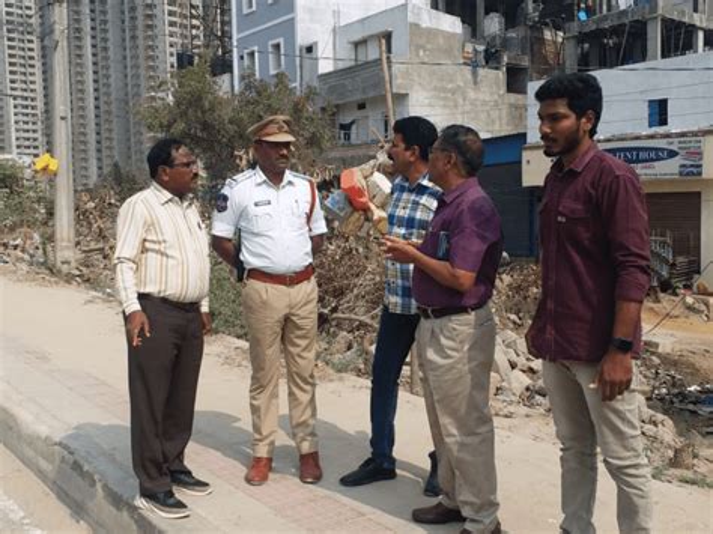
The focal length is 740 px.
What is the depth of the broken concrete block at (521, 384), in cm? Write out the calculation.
Endpoints: (512, 371), (529, 386)
Actual span ≈ 21.8 cm
Span in pixels = √((529 − 512)² + (386 − 371)²) = 23 px
Depth = focal length × actual span / span in pixels = 740 × 21.8 / 23 = 701.4 cm
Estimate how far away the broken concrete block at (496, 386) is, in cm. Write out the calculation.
Endpoints: (494, 372), (493, 397)
Actual span ≈ 21.8 cm
Span in pixels = √((494 − 493)² + (397 − 372)²) = 25 px
Depth = focal length × actual span / span in pixels = 740 × 21.8 / 25 = 645.3 cm
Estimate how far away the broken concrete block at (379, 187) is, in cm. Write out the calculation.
Endpoints: (376, 171), (383, 208)
Actual span ≈ 21.8 cm
Span in pixels = √((383 − 376)² + (208 − 171)²) = 38 px
Depth = focal length × actual span / span in pixels = 740 × 21.8 / 38 = 424.5 cm
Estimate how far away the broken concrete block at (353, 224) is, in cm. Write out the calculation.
Endpoints: (339, 223), (365, 223)
Actual span ≈ 14.5 cm
Span in pixels = 365 − 339 = 26 px
Depth = focal length × actual span / span in pixels = 740 × 14.5 / 26 = 412.7 cm
